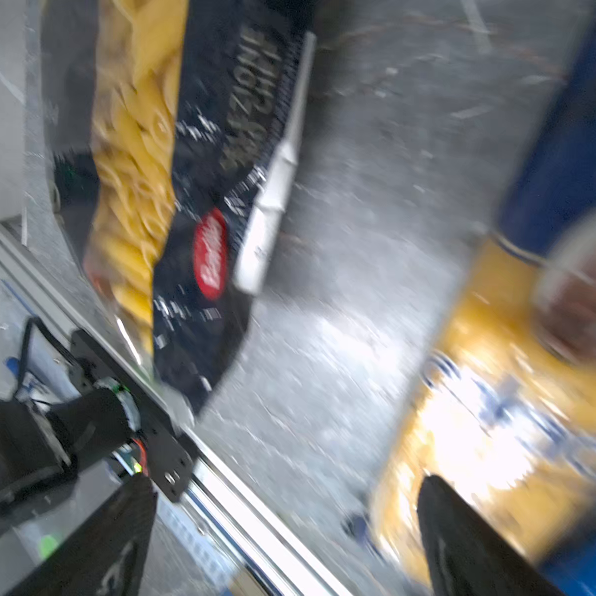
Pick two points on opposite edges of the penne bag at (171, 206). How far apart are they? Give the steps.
True size ≈ 10.9 cm
Edges: (54, 206), (284, 206)
Size in pixels = 284 - 54 = 230 px
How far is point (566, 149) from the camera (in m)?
0.117
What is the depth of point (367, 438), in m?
0.207
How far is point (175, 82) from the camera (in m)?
0.125
